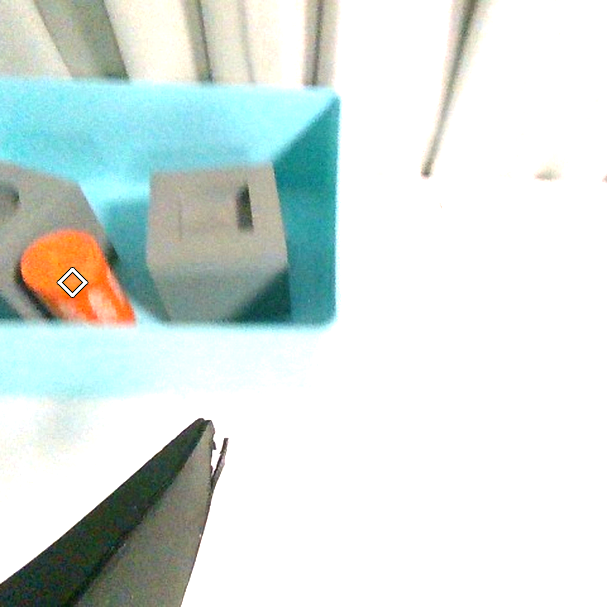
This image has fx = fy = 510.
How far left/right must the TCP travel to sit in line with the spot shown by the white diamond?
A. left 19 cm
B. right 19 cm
A

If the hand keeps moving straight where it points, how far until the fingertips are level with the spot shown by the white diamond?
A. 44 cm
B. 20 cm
B

